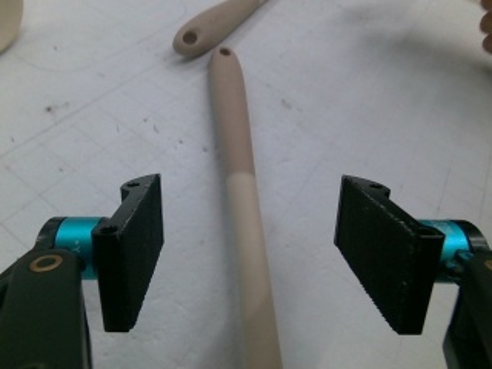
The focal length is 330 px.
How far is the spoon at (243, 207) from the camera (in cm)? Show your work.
True size ≈ 1.5 cm
Opposite edges: (227, 210), (258, 206)
Apparent size = √((258 − 227)² + (210 − 206)²) = 31 px
Distance = focal length × true size ÷ apparent size = 330 × 1.5 ÷ 31 = 16.0 cm
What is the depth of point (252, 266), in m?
0.141
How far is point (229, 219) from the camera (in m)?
0.165
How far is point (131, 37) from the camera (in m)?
0.238
